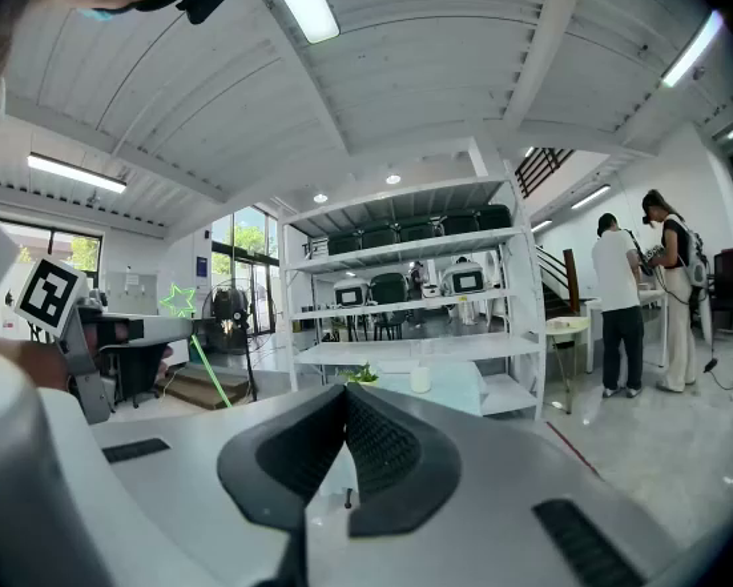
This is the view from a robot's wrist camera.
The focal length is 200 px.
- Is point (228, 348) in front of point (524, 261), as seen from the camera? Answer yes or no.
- no
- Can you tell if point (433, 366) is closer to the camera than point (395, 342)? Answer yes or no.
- yes
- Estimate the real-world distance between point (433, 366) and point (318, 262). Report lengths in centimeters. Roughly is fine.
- 113 centimetres
